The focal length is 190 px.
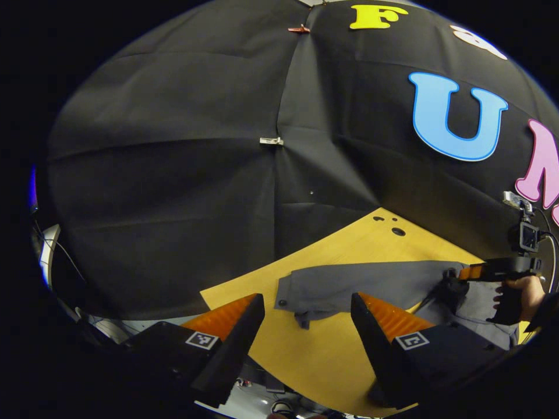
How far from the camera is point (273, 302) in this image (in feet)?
1.021

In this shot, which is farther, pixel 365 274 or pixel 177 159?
pixel 177 159

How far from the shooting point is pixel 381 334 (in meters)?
0.074

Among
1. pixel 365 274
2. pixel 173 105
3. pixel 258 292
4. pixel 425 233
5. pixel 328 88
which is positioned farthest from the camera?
pixel 328 88

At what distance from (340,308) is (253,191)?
1.855ft

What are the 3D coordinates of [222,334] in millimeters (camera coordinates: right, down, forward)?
(-39, 85, 86)

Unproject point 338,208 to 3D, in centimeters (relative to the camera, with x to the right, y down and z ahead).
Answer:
(26.2, -0.5, 79.8)

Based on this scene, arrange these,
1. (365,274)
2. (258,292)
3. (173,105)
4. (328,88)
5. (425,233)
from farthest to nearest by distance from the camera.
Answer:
1. (328,88)
2. (425,233)
3. (173,105)
4. (365,274)
5. (258,292)

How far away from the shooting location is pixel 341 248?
1.570ft

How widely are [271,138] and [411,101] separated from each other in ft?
1.768

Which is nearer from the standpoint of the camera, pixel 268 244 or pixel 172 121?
pixel 172 121

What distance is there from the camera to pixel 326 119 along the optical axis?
683mm

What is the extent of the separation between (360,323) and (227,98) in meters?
0.728

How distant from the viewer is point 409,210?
59.6 centimetres

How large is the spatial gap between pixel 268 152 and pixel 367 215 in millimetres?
477

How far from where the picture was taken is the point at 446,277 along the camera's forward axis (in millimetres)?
298

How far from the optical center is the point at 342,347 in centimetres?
21.3

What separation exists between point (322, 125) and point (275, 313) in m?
0.763

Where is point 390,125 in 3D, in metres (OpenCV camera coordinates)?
(0.371, -0.341, 0.502)

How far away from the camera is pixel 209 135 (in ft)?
1.840

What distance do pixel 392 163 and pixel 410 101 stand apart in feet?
0.907

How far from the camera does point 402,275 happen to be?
360 millimetres

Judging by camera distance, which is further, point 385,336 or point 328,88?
point 328,88
